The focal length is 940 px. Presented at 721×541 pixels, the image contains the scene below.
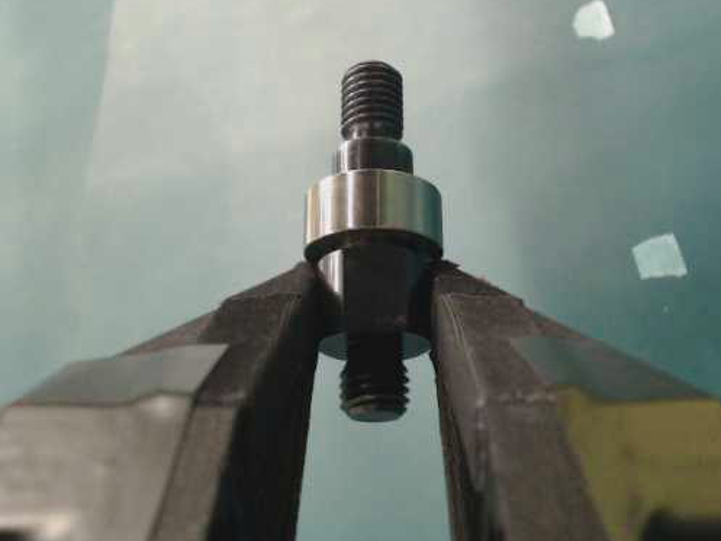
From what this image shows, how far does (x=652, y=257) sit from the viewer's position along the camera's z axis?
0.680 ft

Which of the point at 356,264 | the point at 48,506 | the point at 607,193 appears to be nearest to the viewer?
the point at 48,506

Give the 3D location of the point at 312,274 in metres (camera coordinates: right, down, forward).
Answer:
(-0.008, 0.001, 0.156)

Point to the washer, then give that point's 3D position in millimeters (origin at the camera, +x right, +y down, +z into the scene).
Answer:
(373,215), at (2, -9, 155)

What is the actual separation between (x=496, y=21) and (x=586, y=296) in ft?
0.285

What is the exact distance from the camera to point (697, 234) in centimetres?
20.4

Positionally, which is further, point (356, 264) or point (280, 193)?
point (280, 193)

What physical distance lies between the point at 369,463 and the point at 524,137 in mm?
88

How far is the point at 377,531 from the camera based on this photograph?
0.716ft

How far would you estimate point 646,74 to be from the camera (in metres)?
0.225

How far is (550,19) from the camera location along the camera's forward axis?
24.6 centimetres

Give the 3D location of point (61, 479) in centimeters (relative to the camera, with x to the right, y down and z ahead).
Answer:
(-2.4, 1.6, 7.5)

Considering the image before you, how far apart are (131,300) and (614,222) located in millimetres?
140

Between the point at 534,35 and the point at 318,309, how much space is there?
126 millimetres

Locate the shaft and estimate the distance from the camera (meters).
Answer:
[373,100], 0.166 meters

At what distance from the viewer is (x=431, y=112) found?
9.77 inches

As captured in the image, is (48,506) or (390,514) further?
(390,514)

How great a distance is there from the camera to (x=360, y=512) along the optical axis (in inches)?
8.70

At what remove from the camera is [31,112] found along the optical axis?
0.347 m
